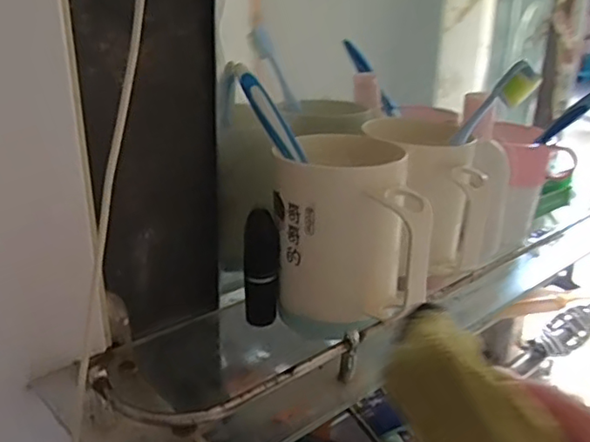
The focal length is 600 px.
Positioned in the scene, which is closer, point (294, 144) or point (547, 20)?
point (294, 144)

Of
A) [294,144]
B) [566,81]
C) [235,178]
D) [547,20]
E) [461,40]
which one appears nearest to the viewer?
[294,144]

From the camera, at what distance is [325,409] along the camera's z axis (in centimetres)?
30.9

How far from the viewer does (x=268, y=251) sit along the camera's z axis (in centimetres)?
36.3

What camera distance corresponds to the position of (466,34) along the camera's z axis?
50.28 inches

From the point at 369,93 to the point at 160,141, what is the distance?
8.82 inches

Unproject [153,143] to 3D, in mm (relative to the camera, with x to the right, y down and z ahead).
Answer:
(-81, -45, 355)

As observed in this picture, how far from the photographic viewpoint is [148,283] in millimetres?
371

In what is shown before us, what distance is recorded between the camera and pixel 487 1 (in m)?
1.23

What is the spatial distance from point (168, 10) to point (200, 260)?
150 mm

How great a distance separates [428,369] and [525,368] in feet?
1.22

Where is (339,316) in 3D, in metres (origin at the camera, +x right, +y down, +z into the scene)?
(0.026, 0.056, 0.349)

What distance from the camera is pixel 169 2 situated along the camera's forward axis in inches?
13.22

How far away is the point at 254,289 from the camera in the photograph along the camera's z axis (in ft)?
1.23

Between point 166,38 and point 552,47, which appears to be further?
point 552,47

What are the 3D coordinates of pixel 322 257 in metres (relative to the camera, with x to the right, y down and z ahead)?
(0.016, 0.021, 0.341)

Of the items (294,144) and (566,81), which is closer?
(294,144)

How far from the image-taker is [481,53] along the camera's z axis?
127.8 cm

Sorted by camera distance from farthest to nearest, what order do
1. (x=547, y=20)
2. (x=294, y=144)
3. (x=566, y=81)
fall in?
1. (x=566, y=81)
2. (x=547, y=20)
3. (x=294, y=144)

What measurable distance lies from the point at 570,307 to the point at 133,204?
1.478ft

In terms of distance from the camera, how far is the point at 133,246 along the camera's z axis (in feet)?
1.17

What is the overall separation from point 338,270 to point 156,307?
118 mm

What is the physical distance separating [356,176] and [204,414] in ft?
0.47
